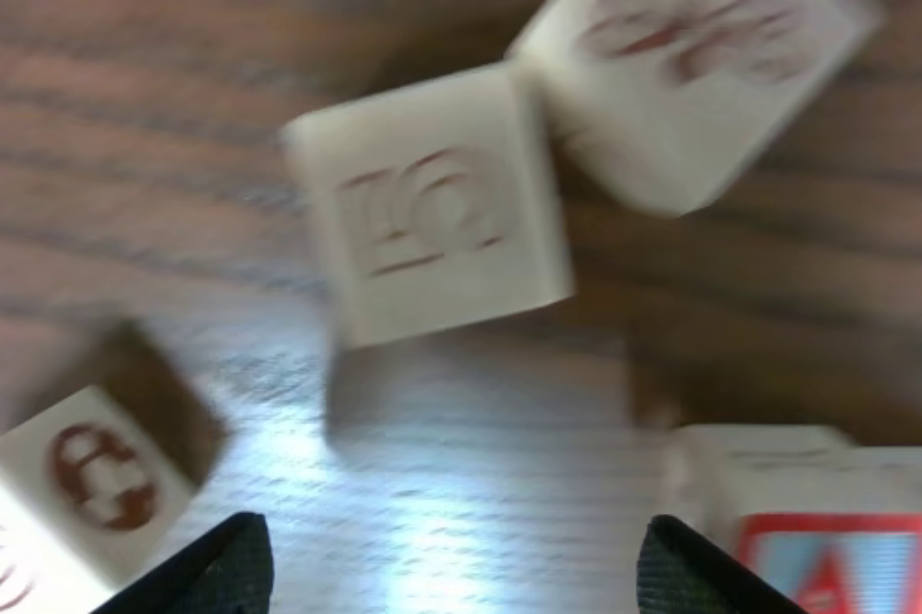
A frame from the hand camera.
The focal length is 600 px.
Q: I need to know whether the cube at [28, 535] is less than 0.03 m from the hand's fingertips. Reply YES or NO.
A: NO
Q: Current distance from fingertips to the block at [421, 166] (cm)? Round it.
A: 6
